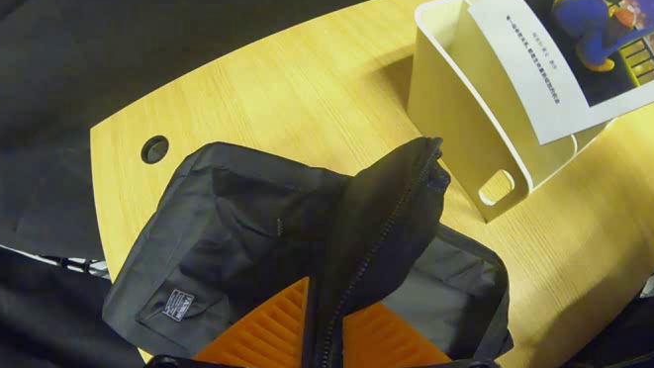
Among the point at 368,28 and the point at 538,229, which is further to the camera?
the point at 368,28

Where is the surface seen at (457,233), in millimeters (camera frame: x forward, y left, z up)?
(359, -159, -71)

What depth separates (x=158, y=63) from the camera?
0.473 meters

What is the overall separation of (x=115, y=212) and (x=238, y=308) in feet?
1.044

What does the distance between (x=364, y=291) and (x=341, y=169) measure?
0.338 meters

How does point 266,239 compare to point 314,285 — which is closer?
point 314,285

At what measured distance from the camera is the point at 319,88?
50.6cm

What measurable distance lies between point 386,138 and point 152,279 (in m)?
0.389

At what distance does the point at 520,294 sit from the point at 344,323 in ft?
1.268

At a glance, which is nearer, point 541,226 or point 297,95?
point 541,226

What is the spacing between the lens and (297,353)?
0.087 m

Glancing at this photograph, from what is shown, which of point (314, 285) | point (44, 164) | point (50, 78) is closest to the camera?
point (314, 285)

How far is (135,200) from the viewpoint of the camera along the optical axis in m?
0.466

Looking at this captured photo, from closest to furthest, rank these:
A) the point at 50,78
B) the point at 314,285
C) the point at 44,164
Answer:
1. the point at 314,285
2. the point at 50,78
3. the point at 44,164

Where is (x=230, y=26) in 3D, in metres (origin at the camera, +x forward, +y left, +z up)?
(0.469, 0.168, 0.310)

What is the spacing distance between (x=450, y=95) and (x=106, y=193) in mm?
583

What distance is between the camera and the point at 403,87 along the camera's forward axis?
0.490 m

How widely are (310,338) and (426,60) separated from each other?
1.141ft

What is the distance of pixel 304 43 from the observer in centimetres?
54.6

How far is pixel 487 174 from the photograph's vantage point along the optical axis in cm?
34.1

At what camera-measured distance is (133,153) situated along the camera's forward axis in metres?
0.499

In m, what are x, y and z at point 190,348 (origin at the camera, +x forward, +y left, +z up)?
(0.297, 0.154, -0.222)

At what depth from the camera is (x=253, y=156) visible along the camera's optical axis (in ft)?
1.303
